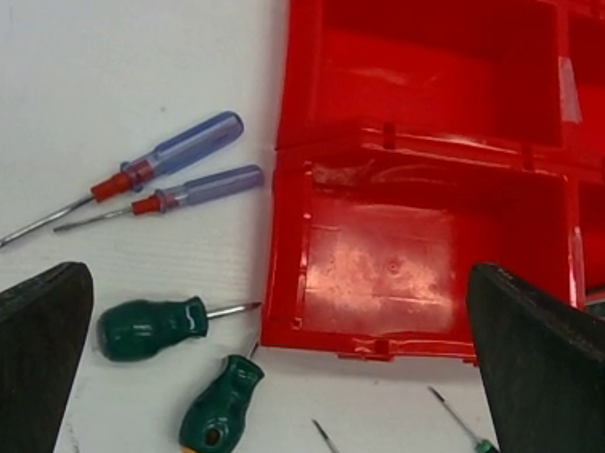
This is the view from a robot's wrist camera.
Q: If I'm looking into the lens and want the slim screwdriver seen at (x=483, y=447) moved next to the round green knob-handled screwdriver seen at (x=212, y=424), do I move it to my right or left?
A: right
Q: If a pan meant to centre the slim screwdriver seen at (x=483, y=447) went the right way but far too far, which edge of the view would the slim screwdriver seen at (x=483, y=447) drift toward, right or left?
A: left
